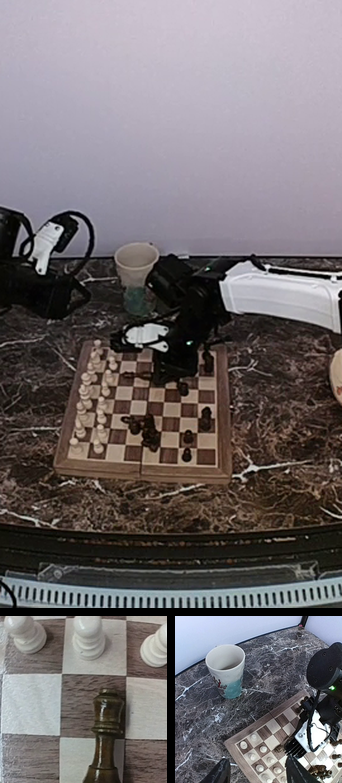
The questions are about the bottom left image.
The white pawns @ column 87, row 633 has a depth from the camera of 72mm.
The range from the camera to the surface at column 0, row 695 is 98mm.
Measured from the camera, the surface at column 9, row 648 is 99mm away.
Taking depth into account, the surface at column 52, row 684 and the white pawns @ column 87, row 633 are 34mm apart.
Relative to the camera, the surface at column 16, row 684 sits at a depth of 98mm.
